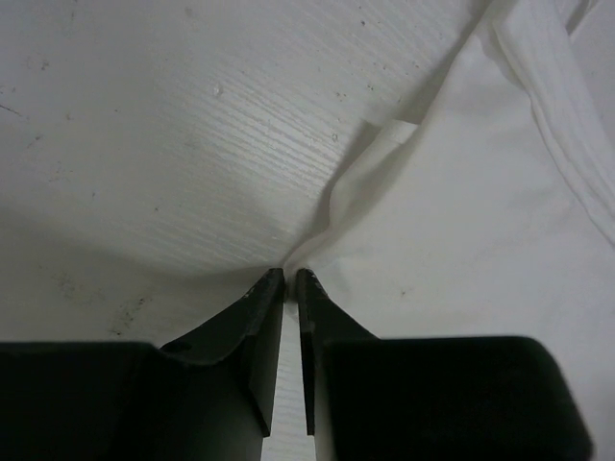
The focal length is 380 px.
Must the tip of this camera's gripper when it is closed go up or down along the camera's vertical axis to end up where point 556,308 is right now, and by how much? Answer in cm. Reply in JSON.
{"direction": "down", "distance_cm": 3.3}

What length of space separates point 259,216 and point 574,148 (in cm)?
19.2

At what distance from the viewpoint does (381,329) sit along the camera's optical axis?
0.610 ft

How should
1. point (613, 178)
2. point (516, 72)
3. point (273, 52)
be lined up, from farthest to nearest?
point (613, 178) → point (516, 72) → point (273, 52)

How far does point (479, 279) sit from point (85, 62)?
20.6 centimetres

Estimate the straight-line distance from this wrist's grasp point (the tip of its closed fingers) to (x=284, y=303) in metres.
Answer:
0.02

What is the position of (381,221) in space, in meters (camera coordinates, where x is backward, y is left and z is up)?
(-0.170, -0.037, 0.007)

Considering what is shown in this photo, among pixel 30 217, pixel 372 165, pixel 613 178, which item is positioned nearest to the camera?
pixel 30 217

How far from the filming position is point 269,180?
14.4 centimetres

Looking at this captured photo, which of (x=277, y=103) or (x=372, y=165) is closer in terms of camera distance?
(x=277, y=103)

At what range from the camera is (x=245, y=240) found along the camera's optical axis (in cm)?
14.5

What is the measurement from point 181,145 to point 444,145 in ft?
0.39

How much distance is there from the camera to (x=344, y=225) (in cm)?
16.2

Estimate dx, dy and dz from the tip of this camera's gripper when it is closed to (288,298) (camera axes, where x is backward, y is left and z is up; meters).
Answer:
(-0.011, 0.000, -0.010)

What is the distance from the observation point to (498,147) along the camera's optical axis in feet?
0.62

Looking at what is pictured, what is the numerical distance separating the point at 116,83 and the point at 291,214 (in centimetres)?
7.5

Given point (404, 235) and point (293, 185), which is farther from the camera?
point (404, 235)

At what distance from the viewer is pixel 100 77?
0.11m

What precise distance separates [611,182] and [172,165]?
27.3cm

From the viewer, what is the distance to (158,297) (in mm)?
135

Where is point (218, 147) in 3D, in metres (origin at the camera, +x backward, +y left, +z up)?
(-0.133, 0.029, 0.032)

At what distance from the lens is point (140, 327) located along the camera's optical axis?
0.14 m

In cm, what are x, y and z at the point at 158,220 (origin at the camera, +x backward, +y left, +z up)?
(-13.0, 4.9, 0.5)

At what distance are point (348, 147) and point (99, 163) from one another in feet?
0.30

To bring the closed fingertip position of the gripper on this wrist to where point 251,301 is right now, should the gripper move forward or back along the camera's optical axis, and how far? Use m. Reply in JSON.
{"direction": "back", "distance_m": 0.043}

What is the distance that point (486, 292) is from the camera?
0.702ft

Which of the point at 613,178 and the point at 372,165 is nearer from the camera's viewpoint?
the point at 372,165
